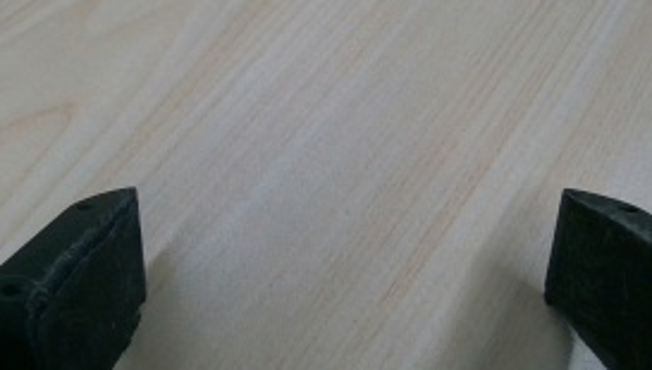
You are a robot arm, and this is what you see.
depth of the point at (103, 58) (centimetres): 13.0
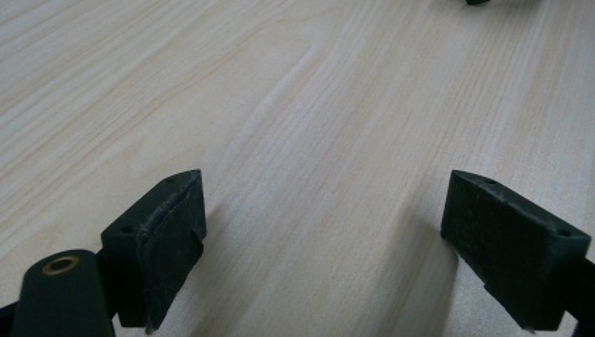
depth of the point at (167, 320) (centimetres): 9.1
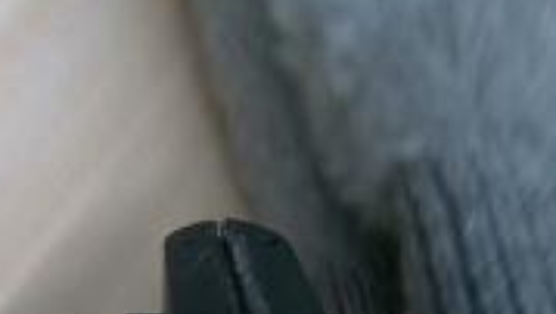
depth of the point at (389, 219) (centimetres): 13.4
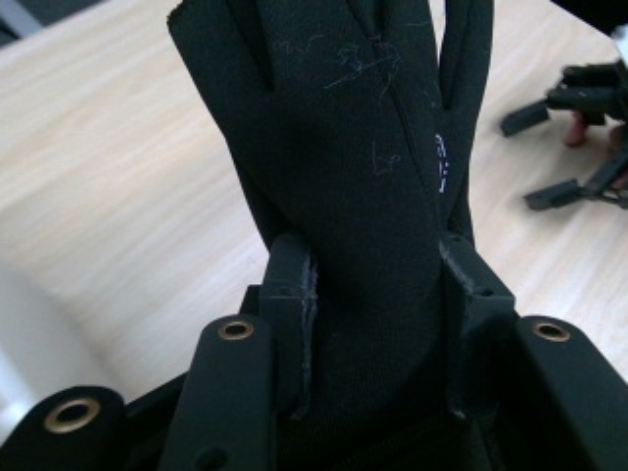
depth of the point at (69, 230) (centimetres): 31.1
